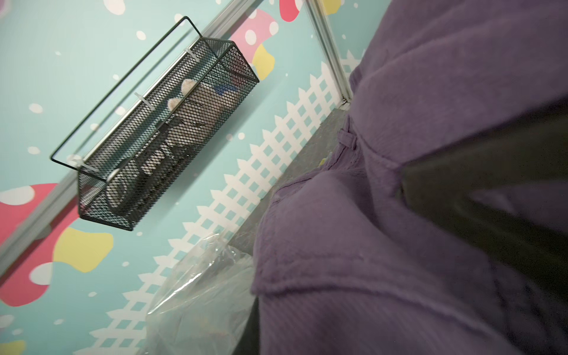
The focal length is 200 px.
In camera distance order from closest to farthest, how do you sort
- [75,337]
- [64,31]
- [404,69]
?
[404,69]
[64,31]
[75,337]

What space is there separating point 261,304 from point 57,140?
55.2 centimetres

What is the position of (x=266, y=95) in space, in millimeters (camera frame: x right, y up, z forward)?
(-62, 221, 613)

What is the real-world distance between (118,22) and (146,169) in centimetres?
27.8

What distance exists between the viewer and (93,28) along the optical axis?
365mm

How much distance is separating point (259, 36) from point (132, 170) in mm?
442

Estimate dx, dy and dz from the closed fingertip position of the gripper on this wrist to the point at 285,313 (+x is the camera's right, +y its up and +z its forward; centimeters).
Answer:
(0.0, 1.1, -3.6)

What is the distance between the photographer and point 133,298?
0.58 metres

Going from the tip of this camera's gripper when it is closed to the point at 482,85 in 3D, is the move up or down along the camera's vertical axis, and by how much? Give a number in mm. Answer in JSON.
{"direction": "up", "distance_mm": 70}

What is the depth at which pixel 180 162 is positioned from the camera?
36.9 centimetres

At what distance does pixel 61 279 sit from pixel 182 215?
27.8 cm

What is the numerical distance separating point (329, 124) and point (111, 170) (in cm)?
62.7

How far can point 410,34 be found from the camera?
6.4 centimetres

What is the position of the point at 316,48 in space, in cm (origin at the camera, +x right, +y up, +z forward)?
(9.9, 38.3, 65.8)

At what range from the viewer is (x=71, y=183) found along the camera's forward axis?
40.4 centimetres

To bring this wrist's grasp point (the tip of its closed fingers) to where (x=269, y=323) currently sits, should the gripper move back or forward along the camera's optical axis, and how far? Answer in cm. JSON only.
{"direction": "back", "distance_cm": 3.5}

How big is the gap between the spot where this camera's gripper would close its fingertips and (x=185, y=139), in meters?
0.34

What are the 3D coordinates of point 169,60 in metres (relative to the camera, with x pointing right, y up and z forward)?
(-0.257, 0.233, 0.439)

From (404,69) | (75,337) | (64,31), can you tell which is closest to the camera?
(404,69)

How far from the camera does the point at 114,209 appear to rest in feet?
1.07

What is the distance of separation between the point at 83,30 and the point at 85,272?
0.50 metres

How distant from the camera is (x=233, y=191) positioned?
2.168ft

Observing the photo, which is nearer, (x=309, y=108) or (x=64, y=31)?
(x=64, y=31)

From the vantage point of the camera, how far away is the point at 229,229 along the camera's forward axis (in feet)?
2.30

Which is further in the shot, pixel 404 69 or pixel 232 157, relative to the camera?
pixel 232 157

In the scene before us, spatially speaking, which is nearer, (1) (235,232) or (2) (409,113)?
(2) (409,113)

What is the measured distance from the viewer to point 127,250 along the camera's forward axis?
0.53m
